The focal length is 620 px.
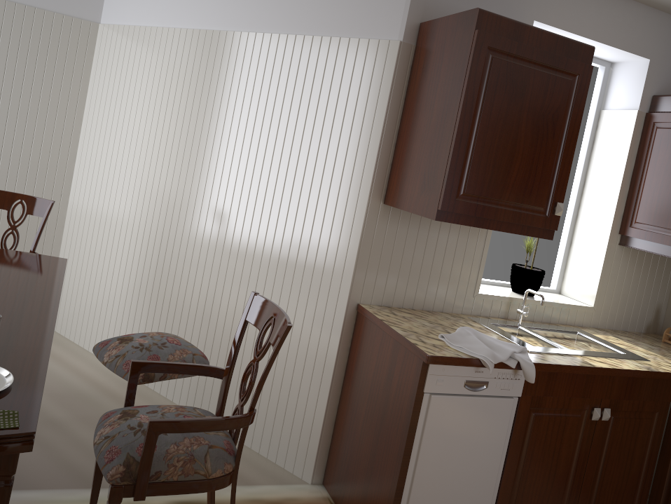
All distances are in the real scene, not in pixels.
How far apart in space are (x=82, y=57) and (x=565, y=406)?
3.32 metres

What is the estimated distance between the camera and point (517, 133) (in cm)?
228

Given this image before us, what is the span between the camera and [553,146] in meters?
2.35

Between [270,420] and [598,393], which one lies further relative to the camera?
[270,420]

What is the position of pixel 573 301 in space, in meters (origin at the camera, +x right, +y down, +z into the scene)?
(1.24, 0.25, 3.26)

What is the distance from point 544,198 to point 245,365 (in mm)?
1587

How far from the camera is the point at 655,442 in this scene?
2694mm

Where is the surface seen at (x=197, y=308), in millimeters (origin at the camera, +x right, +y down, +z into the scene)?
(-712, 289, 3232)

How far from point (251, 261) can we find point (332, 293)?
497 millimetres

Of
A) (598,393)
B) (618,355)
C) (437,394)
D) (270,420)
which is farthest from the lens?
(270,420)

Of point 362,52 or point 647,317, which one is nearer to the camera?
point 362,52

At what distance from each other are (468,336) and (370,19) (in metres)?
1.39

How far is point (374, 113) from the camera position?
259 centimetres

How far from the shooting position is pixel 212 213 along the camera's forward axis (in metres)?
3.16

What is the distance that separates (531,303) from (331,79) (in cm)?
144

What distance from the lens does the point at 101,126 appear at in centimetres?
373

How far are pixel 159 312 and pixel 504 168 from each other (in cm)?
204

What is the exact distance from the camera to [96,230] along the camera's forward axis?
375 centimetres

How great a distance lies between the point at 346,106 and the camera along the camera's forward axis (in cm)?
268

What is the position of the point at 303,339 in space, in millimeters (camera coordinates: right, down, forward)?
(-143, 390, 2824)

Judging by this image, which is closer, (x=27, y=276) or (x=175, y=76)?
(x=27, y=276)

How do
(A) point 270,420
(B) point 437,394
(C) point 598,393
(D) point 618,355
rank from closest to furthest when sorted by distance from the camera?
(B) point 437,394, (C) point 598,393, (D) point 618,355, (A) point 270,420

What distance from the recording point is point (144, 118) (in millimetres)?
3490
